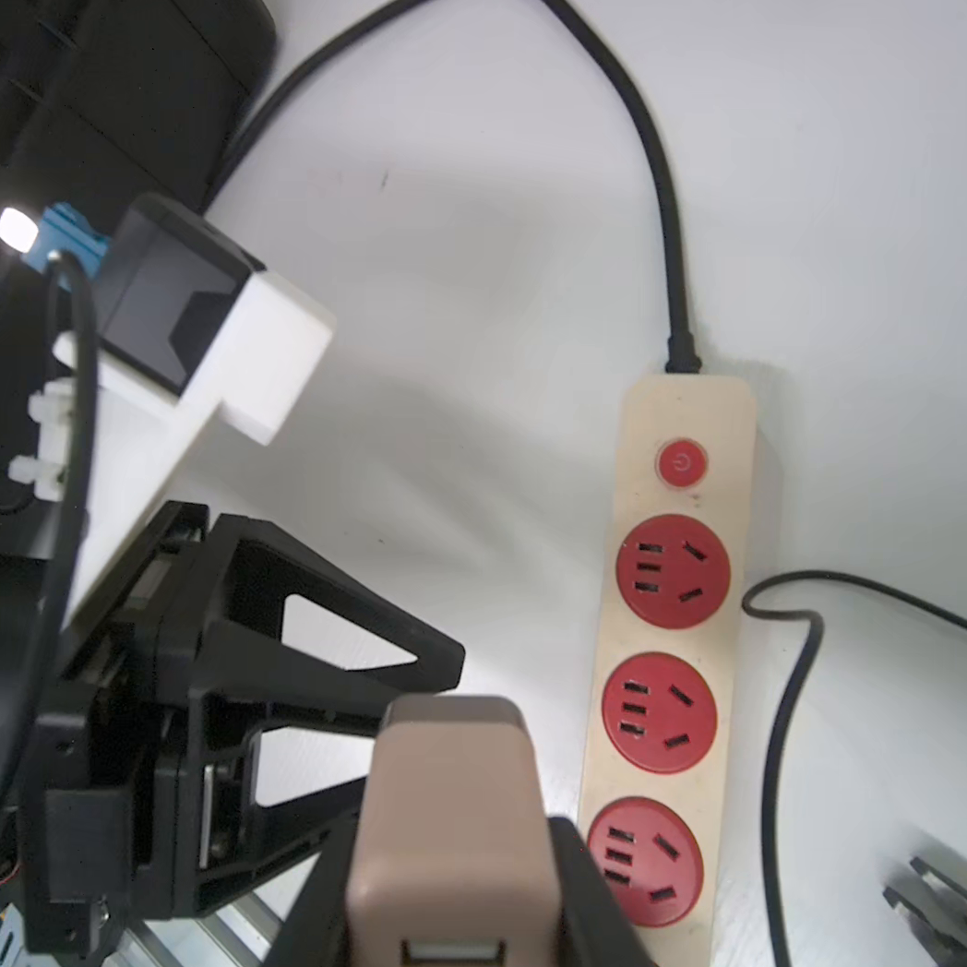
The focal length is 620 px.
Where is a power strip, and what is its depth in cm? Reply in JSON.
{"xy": [679, 531], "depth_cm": 22.1}
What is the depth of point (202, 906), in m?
0.144
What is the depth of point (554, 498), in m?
0.269
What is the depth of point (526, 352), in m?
0.285
